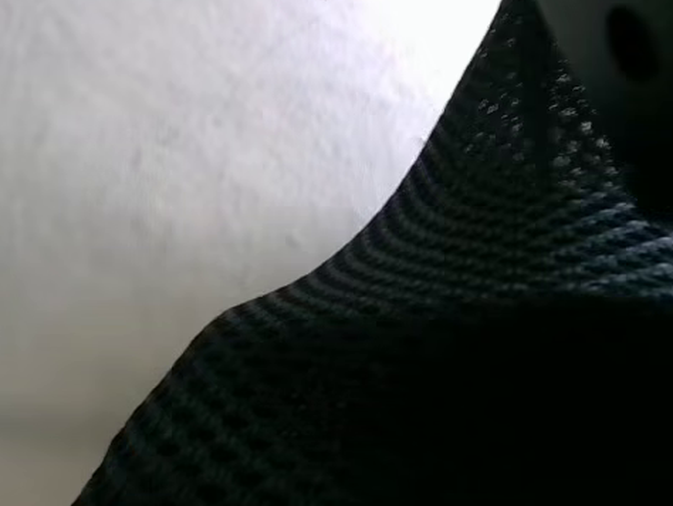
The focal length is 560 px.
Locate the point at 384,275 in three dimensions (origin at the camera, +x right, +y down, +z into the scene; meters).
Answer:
(0.006, 0.003, 0.076)

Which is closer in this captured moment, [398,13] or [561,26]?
[561,26]

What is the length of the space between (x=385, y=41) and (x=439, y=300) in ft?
0.399

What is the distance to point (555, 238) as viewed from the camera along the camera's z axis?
0.225 ft

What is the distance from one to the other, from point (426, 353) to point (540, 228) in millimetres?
22

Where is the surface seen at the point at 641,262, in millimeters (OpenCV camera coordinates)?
(34, 1, 63)

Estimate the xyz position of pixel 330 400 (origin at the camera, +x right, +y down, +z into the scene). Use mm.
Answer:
(-1, 16, 60)

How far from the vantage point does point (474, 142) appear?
84 mm

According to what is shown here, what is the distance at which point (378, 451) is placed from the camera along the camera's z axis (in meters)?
0.055

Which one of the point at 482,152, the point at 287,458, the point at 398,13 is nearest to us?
the point at 287,458

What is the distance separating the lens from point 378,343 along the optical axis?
0.065 metres

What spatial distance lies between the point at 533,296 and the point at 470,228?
0.049 ft

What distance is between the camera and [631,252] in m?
0.064

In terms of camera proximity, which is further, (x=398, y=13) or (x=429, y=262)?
(x=398, y=13)

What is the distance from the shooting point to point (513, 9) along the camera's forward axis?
0.085 meters

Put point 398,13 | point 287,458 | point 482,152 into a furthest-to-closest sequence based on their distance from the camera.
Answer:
point 398,13 → point 482,152 → point 287,458

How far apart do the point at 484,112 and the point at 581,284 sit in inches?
1.30

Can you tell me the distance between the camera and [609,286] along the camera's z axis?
6.1cm

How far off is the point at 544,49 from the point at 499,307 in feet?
0.131

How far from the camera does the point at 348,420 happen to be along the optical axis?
0.191 ft

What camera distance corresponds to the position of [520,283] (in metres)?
0.065

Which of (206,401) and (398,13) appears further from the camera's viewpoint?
(398,13)

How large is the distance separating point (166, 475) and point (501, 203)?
52mm
